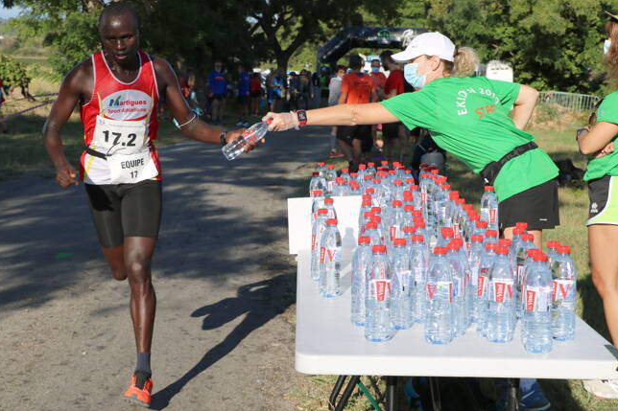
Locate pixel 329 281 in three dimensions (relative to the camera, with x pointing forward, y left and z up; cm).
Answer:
(397, -10, -38)

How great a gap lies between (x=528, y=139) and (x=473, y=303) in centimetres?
186

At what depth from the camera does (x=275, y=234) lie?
392 inches

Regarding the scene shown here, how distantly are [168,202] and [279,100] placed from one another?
25221 millimetres

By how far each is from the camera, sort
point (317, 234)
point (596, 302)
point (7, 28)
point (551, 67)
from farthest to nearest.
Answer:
point (551, 67), point (7, 28), point (596, 302), point (317, 234)

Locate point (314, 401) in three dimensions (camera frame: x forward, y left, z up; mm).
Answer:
(5009, -34, -1242)

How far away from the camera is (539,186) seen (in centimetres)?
482

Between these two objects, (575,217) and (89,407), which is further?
(575,217)

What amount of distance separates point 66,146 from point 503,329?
16.6m

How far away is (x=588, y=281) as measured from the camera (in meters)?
7.58

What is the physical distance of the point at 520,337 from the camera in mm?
3139

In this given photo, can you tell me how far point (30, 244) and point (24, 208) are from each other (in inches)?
88.2

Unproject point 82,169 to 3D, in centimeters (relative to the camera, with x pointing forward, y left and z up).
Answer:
(511, 146, 24)

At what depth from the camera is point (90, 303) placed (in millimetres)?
6917

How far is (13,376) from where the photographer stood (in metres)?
5.32

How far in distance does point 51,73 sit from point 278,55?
21.5m

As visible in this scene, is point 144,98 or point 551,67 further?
point 551,67

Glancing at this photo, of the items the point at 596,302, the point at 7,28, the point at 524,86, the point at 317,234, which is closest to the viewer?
the point at 317,234

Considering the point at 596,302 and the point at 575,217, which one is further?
the point at 575,217

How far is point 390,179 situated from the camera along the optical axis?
559 cm

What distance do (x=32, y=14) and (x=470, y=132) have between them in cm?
2354

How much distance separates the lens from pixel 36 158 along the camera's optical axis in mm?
16064

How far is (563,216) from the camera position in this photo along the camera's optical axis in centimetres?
1100
